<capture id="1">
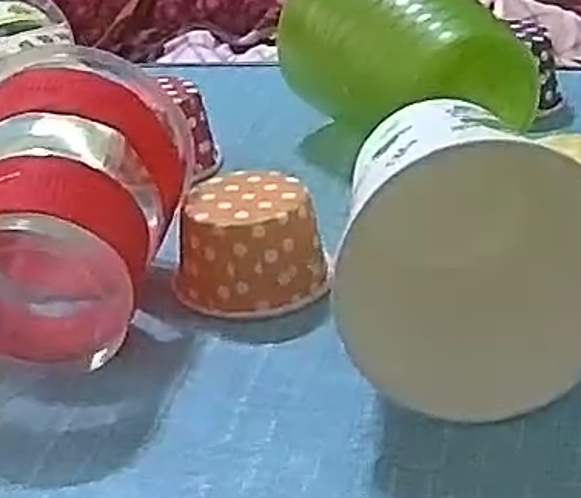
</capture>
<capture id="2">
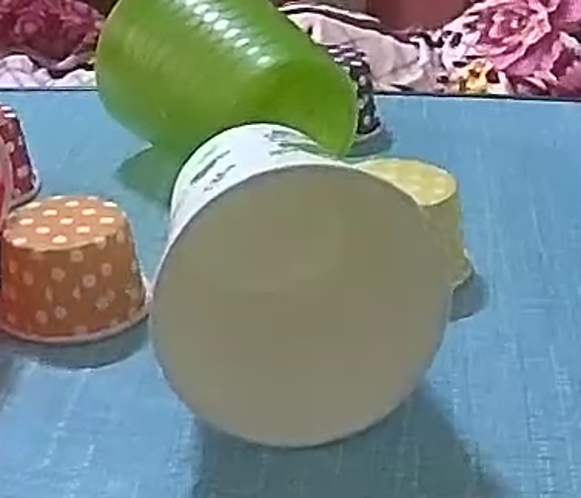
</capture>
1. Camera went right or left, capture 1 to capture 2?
Right
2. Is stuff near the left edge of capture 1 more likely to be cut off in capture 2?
Yes
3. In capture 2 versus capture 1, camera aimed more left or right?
Right
